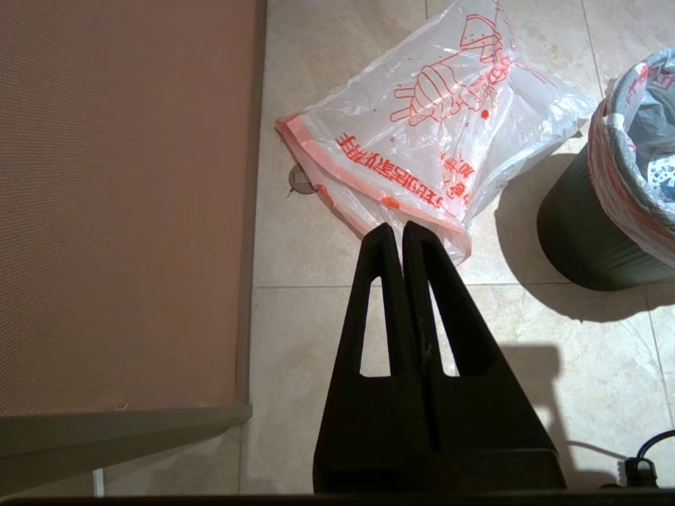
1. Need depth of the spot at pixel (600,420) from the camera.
Approximately 62.4 cm.
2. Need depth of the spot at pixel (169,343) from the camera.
Approximately 39.7 cm.
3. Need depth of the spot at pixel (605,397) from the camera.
Approximately 63.4 cm.
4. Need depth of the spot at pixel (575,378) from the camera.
Approximately 64.3 cm.
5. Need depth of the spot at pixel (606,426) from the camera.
Approximately 62.2 cm.
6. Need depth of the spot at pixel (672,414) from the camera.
Approximately 62.5 cm.
